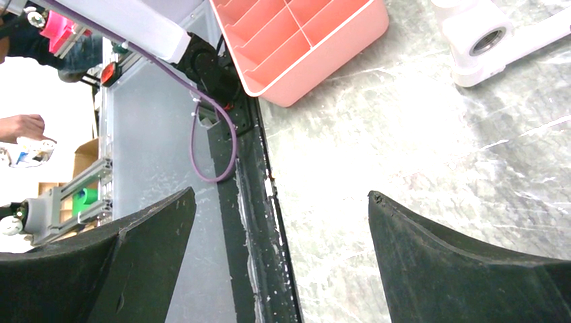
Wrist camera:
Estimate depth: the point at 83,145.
About 49.9 inches from the camera.
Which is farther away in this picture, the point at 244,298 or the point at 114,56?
The point at 114,56 is farther.
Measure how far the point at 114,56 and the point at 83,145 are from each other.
Close to 22.0 inches.
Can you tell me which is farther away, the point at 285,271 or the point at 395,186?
I'd go with the point at 285,271.
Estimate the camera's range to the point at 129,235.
I'd estimate 3.6 inches.
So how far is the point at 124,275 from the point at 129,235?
About 0.5 inches, straight-line.
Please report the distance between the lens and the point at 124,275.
I'd say 3.4 inches.
